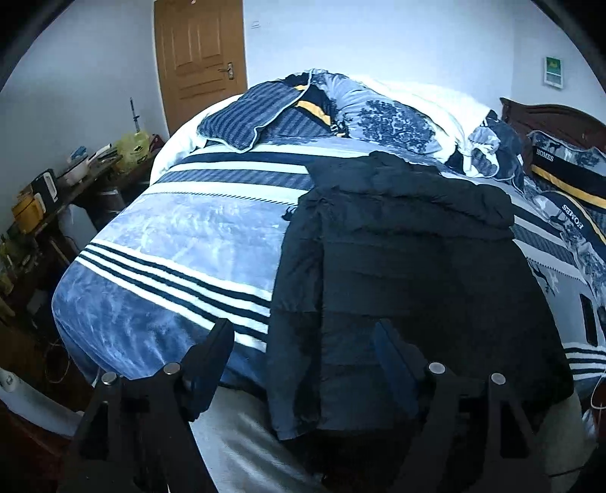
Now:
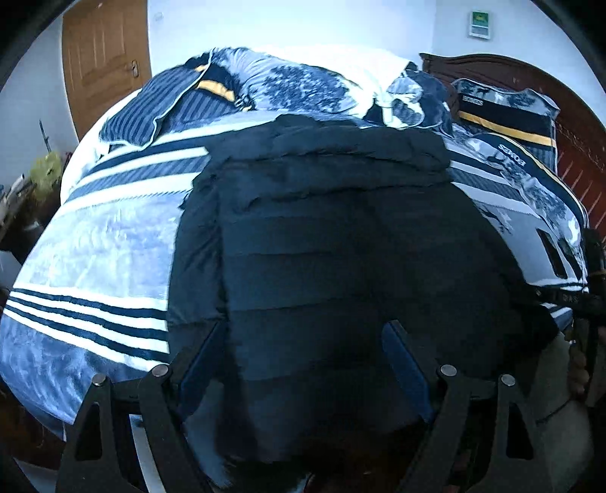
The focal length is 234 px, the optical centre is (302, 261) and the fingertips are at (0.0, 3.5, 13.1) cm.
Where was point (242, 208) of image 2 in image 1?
[344, 232]
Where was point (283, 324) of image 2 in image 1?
[364, 327]
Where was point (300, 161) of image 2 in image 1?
[394, 202]
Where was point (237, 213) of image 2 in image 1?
[338, 235]
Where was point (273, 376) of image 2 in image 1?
[348, 363]
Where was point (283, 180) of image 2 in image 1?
[380, 216]
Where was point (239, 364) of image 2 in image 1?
[323, 350]
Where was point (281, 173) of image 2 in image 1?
[378, 210]
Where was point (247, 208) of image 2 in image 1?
[347, 233]
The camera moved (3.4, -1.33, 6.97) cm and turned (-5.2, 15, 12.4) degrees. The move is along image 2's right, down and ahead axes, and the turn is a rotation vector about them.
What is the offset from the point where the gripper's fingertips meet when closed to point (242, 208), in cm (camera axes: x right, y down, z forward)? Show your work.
In image 1: (344, 232)
Lens distortion: too large to triangulate
Estimated depth ≈ 28.7 cm
Right of the camera ≈ -7.6 cm
Down from the camera ≈ -6.8 cm
From the fingertips = (right, down, depth) − fingertips = (-7.6, -6.8, 28.7) − (0.0, 3.5, 13.1) = (-7.6, -10.3, 15.6) cm
Would closing now pinch that exact spot? no
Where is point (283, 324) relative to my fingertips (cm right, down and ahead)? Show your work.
In image 1: (364, 327)
Lens distortion: too large to triangulate
Estimated depth ≈ 20.3 cm
Right of the camera = (x − centre x) × depth / focal length = (283 − 302) × 20.3 / 234 = -1.6 cm
Down from the camera = (y − centre y) × depth / focal length = (324 − 261) × 20.3 / 234 = 5.5 cm
From the fingertips = (right, down, depth) − fingertips = (-1.6, 5.5, 20.3) − (0.0, 3.5, 13.1) = (-1.6, 2.0, 7.2) cm
Would closing now pinch that exact spot? no
